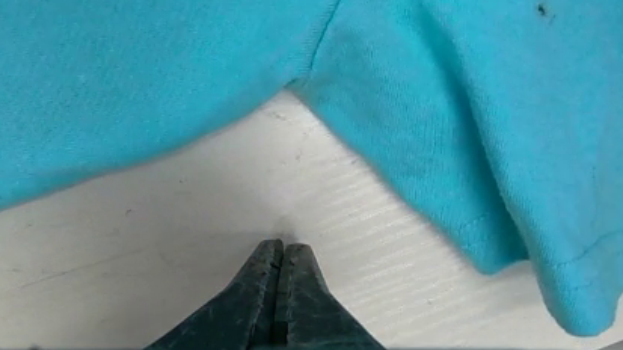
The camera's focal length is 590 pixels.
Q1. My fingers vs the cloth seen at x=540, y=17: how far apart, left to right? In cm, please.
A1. 6.0 centimetres to the right, roughly.

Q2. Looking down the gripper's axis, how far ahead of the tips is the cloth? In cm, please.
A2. About 3.7 centimetres along the axis.

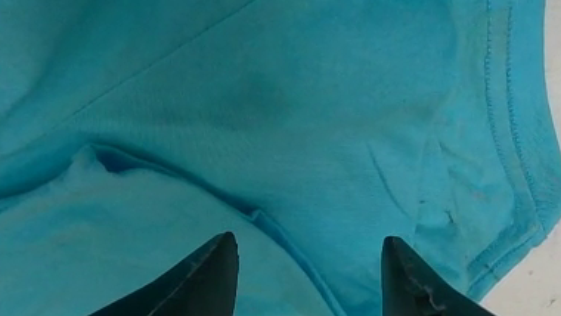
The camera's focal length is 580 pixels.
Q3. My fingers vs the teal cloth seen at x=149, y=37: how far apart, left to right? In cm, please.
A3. 4.6 centimetres to the left, roughly.

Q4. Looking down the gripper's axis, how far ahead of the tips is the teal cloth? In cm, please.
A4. About 5.4 centimetres along the axis.

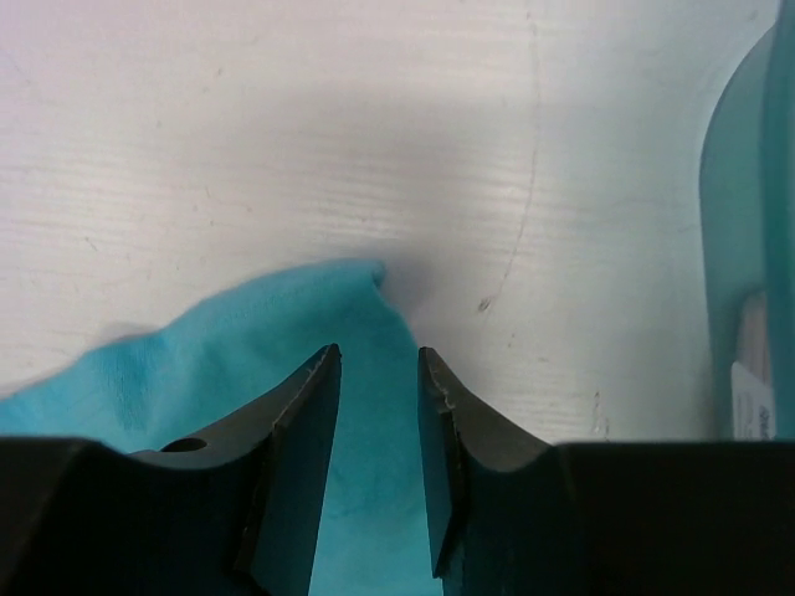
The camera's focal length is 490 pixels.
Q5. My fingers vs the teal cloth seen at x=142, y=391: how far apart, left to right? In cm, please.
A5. 8.5 centimetres to the left, roughly.

